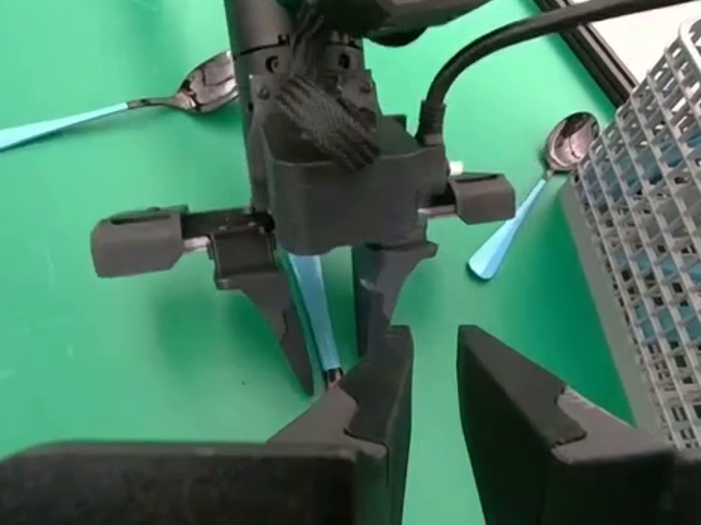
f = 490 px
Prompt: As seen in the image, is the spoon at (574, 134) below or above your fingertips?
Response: Above.

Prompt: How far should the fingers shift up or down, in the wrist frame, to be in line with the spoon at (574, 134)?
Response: Up: 0.6 in.

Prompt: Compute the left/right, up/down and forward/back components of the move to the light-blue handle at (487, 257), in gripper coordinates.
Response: Right: 2.0 in, down: 2.0 in and forward: 7.5 in.

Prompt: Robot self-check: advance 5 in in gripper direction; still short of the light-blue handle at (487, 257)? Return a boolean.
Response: True

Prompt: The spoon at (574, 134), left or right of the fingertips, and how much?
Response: Right: 4.9 in.

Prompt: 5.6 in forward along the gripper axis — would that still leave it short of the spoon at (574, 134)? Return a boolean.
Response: True

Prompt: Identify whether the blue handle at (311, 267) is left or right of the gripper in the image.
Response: Left.

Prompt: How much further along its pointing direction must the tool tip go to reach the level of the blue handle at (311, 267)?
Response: 6.4 in.

